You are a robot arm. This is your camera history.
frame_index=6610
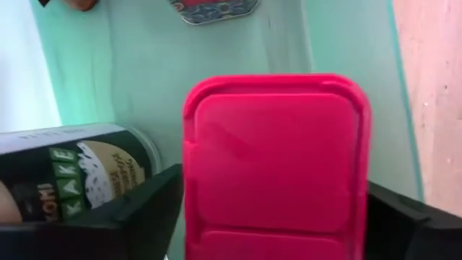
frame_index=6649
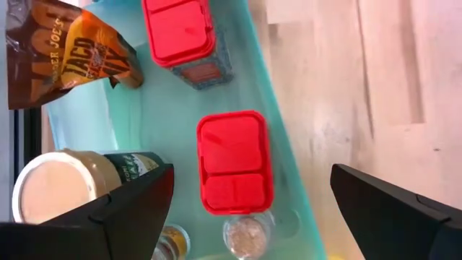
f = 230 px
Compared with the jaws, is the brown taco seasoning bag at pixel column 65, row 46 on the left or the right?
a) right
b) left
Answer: b) left
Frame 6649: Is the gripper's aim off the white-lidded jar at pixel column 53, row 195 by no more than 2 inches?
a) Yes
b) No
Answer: b) No
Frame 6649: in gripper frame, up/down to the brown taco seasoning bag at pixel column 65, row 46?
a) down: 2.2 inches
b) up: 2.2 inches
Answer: b) up: 2.2 inches
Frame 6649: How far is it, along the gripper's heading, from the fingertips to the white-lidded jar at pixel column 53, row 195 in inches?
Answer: 0.7 inches
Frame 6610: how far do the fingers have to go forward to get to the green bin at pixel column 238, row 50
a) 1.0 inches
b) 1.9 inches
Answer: b) 1.9 inches
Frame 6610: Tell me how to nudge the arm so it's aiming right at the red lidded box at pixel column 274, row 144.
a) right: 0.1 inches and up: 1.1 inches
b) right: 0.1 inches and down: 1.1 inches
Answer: a) right: 0.1 inches and up: 1.1 inches
